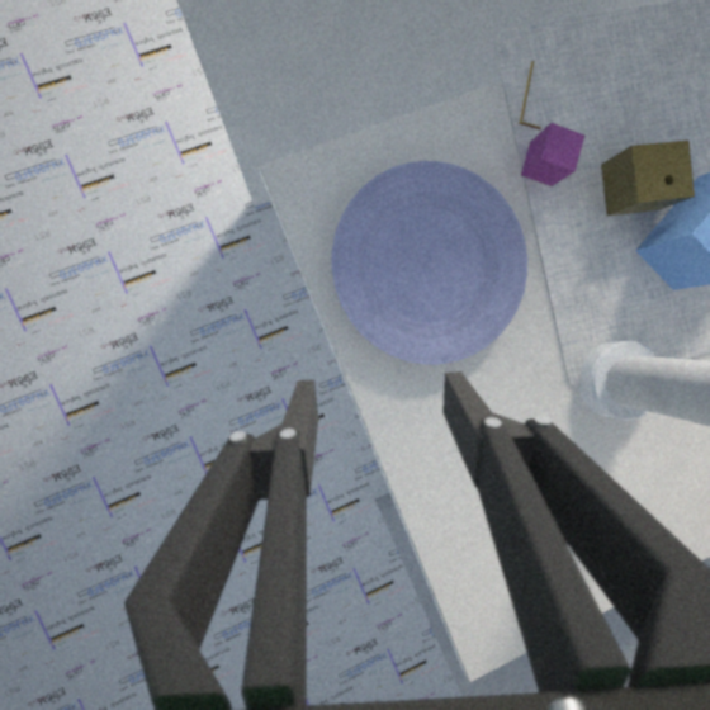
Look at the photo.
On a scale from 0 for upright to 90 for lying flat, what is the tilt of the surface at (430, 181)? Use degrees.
70 deg
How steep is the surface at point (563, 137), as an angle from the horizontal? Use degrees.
0 deg
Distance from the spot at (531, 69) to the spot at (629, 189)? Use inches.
6.7in
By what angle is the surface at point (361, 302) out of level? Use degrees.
21 deg
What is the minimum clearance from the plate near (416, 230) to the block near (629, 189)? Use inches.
4.5in
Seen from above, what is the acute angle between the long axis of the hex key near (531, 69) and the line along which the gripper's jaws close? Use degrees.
76 deg
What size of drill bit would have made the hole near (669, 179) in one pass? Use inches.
0.4in
